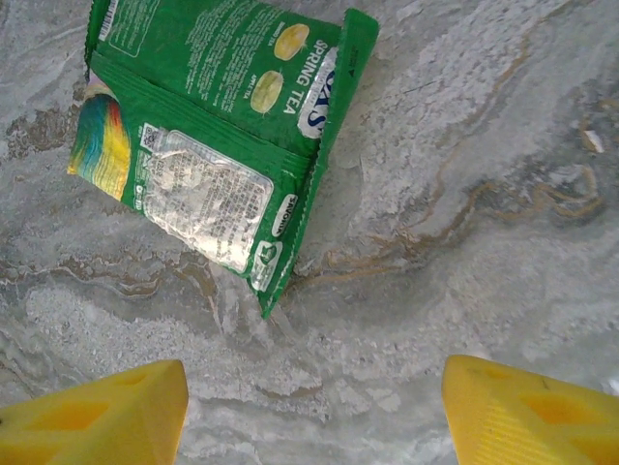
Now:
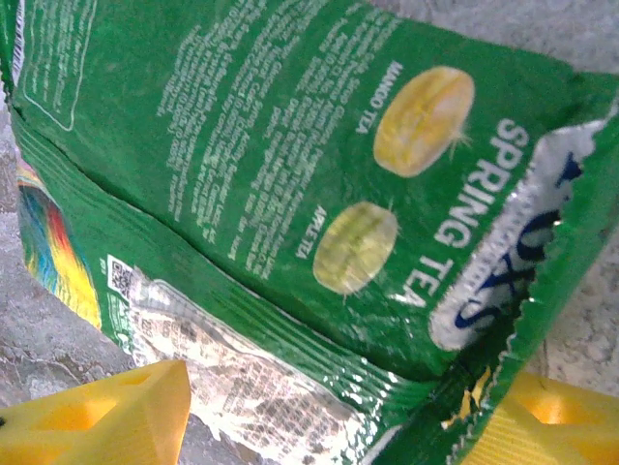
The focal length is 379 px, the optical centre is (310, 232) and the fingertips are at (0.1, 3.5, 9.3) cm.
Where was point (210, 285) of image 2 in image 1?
[202, 124]
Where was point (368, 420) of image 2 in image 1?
[276, 185]
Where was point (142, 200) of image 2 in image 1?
[171, 85]
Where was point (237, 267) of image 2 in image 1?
[217, 109]
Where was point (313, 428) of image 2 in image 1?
[249, 201]
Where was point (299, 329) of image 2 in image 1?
[245, 135]
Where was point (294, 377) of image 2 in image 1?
[240, 170]
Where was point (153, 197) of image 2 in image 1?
[177, 82]
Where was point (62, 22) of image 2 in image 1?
[140, 8]
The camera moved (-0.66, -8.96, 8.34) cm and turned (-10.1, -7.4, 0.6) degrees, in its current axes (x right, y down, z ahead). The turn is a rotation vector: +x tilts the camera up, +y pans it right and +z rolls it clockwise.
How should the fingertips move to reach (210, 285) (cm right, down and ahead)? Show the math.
Same point in image 1: (202, 124)
Lens distortion: small
Without the rotation = (202, 124) rotated by (10.1, 7.4, -0.6) degrees = (246, 52)
Disparity in y = 52 - 285 = -233 px
Pixels from centre = 52 - 232 = -180 px
Depth = (focal length * move down - pixels from centre * move ahead) / disparity = (379 * (-8.96) - (-180) * 8.34) / (-233) = (-3395.84 - (-1501.2)) / (-233) = -1894.64 / (-233) = 8.1 cm
Right of the camera = (x - centre x) * depth / focal length = (210 - 310) * 8.1 / 379 = -2.1 cm
Down from the camera = (y - centre y) * depth / focal length = (285 - 232) * 8.1 / 379 = 1.1 cm
Offset = (right, down, depth) - fingertips = (-2.1, 1.1, 8.1) - (0.1, 3.5, 9.3) = (-2.2, -2.4, -1.2) cm
Would the fingertips close on that exact spot? no
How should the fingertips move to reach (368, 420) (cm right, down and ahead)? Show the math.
Same point in image 1: (276, 185)
Lens distortion: small
Without the rotation = (276, 185) rotated by (10.1, 7.4, -0.6) degrees = (324, 115)
Disparity in y = 115 - 420 = -305 px
Pixels from centre = 115 - 232 = -117 px
Depth = (focal length * move down - pixels from centre * move ahead) / disparity = (379 * (-8.96) - (-117) * 8.34) / (-305) = (-3395.84 - (-975.78)) / (-305) = -2420.06 / (-305) = 7.9 cm
Right of the camera = (x - centre x) * depth / focal length = (368 - 310) * 7.9 / 379 = 1.2 cm
Down from the camera = (y - centre y) * depth / focal length = (420 - 232) * 7.9 / 379 = 3.9 cm
Offset = (right, down, depth) - fingertips = (1.2, 3.9, 7.9) - (0.1, 3.5, 9.3) = (1.1, 0.4, -1.4) cm
Would the fingertips close on that exact spot? yes
